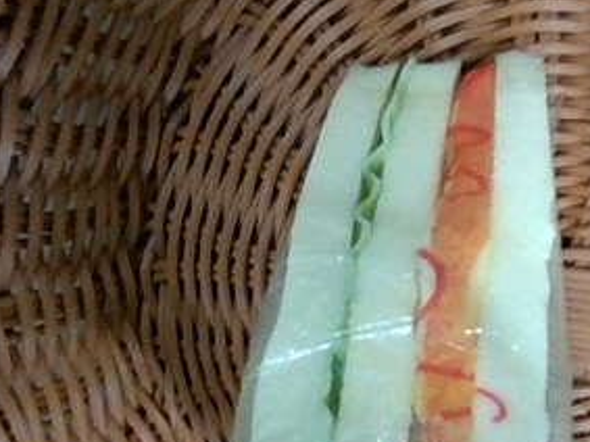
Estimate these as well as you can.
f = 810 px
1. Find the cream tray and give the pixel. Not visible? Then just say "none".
none
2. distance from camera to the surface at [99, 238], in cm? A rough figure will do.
~22 centimetres.
